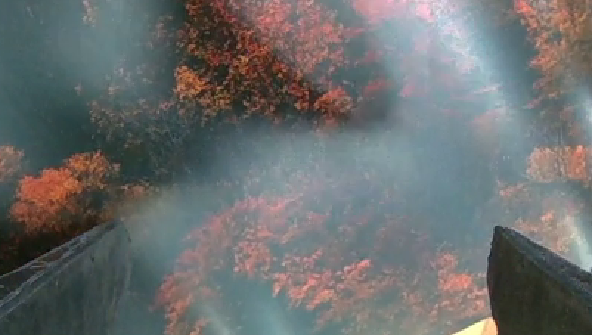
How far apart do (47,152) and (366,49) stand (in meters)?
0.093

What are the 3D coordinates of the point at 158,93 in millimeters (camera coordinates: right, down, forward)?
(-33, -18, 155)

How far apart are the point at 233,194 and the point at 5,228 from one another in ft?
0.194

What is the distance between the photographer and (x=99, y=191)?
0.486 feet

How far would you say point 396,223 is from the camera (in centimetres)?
20.8

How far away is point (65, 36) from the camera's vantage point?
0.138 m

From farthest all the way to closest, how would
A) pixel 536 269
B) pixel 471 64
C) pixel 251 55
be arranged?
pixel 471 64
pixel 251 55
pixel 536 269

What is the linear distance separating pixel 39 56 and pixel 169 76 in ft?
0.103

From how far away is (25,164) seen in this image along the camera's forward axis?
13.6cm

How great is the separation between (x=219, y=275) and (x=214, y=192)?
2.4 cm

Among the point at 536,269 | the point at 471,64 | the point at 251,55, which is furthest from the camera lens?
the point at 471,64

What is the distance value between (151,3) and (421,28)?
0.082 meters

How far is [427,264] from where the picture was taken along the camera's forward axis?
0.721 feet

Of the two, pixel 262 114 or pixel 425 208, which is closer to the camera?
pixel 262 114

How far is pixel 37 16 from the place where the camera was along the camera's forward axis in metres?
0.133

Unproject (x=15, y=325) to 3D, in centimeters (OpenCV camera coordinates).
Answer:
(-4.1, 2.3, 9.5)

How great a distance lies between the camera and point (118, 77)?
0.147m

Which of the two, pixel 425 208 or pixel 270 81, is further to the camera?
pixel 425 208

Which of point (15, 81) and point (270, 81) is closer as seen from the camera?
point (15, 81)

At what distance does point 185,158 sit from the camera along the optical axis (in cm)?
16.2

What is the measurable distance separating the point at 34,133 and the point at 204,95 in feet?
0.142

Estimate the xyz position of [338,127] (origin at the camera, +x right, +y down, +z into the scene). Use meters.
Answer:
(0.013, -0.012, 0.188)

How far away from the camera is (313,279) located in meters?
0.199
